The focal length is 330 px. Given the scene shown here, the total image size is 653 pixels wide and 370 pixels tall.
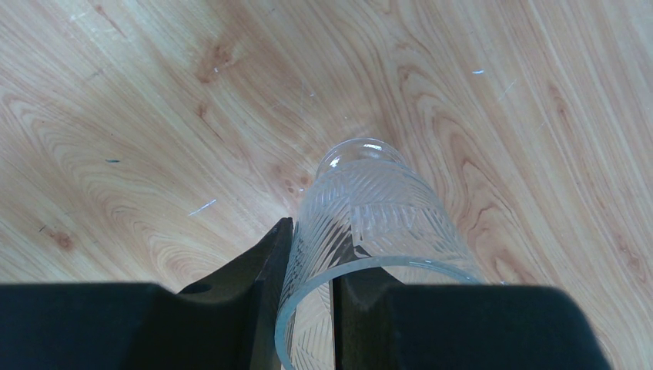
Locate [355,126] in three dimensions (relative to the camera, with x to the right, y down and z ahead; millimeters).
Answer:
(20, -36, 212)

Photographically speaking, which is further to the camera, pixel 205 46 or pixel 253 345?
pixel 205 46

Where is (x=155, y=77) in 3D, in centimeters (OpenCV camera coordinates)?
(-10.1, -6.4, 19.8)

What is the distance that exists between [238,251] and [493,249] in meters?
0.19

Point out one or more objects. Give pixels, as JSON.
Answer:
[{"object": "clear patterned wine glass", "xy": [370, 223]}]

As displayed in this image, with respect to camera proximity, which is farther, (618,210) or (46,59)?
(618,210)

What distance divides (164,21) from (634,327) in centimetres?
42.4

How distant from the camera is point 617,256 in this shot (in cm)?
25.3

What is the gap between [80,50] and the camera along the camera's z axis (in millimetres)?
192

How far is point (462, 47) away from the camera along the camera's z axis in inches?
7.78

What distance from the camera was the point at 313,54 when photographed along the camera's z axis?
0.20 m

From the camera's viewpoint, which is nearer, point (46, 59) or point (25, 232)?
point (46, 59)

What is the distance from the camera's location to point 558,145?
22.1cm

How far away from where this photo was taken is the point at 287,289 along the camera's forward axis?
99 mm

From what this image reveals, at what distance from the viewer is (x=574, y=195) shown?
234 millimetres

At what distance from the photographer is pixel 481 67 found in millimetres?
202

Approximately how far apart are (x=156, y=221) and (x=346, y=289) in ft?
0.66

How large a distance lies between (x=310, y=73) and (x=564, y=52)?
6.14 inches
